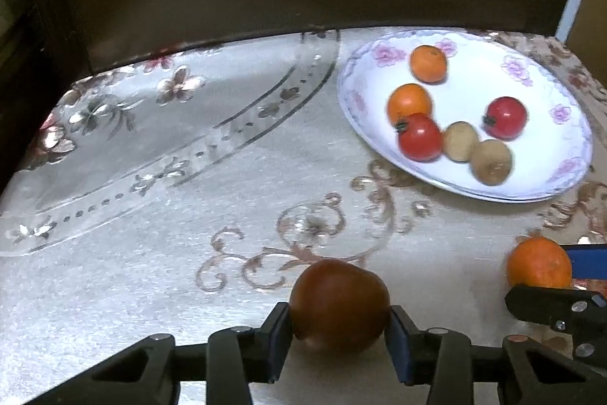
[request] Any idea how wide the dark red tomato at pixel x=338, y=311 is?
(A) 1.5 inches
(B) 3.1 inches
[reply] A
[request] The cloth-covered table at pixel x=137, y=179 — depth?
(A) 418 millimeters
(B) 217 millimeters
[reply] B
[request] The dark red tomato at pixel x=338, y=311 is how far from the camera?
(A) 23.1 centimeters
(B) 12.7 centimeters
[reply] B
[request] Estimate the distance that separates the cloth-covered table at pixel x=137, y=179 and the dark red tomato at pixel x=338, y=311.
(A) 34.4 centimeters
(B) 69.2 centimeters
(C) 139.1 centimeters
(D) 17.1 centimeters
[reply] D
